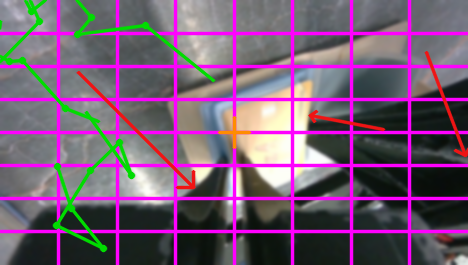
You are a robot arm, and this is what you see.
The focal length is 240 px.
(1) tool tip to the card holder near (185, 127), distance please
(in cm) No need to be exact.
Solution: 4 cm
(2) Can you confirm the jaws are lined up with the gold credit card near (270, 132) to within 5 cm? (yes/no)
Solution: yes
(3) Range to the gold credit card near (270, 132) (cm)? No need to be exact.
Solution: 15 cm
